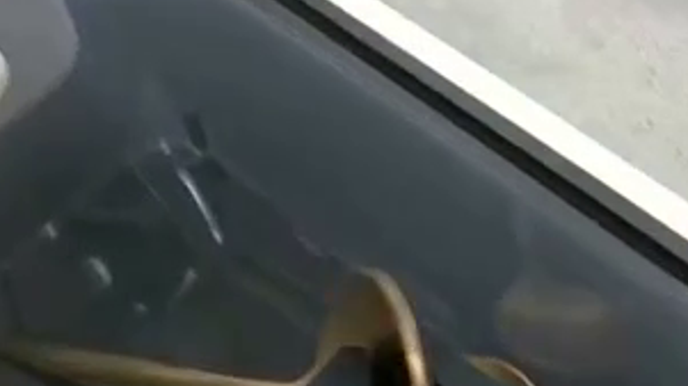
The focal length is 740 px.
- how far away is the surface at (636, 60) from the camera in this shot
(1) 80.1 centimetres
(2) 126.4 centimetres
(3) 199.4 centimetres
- (2) 126.4 centimetres
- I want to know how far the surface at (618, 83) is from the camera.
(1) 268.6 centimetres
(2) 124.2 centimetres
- (2) 124.2 centimetres
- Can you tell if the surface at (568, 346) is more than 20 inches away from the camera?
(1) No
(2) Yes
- (1) No
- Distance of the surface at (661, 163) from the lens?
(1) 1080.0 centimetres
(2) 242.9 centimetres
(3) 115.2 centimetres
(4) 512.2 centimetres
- (3) 115.2 centimetres
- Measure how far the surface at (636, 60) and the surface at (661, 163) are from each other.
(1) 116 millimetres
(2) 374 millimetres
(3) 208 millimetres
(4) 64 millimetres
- (3) 208 millimetres
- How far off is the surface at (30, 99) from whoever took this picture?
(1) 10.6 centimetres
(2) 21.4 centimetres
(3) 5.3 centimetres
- (2) 21.4 centimetres
